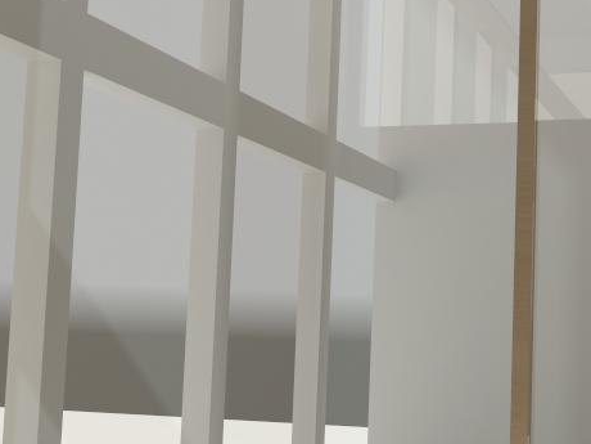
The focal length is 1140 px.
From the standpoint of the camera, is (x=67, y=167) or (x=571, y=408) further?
(x=67, y=167)

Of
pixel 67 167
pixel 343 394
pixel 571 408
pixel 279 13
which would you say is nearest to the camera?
pixel 571 408

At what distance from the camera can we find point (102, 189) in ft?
12.3

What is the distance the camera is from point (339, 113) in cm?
345

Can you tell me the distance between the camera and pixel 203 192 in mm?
3597

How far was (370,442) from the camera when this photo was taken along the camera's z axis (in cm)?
329

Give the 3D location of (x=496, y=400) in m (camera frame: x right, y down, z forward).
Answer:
(0.56, 0.50, 3.16)

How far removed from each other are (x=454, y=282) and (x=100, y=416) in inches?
47.9

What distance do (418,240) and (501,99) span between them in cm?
47

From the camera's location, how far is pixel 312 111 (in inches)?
137

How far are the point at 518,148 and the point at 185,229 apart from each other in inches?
42.6

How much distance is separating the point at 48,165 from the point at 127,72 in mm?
407

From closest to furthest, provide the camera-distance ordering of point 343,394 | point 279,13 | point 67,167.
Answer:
point 343,394 < point 279,13 < point 67,167

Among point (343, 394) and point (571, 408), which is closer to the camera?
point (571, 408)

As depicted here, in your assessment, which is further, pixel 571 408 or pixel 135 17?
pixel 135 17

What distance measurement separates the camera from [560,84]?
10.4 ft

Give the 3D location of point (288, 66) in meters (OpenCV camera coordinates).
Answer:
(-0.02, -0.48, 3.53)

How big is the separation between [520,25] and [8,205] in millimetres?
1790

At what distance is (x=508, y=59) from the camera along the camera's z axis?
10.7ft

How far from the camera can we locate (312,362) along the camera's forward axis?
339cm

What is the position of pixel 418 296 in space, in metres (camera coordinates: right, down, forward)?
(0.36, 0.22, 3.28)

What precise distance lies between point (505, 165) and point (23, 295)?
1643mm

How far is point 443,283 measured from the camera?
3256 mm
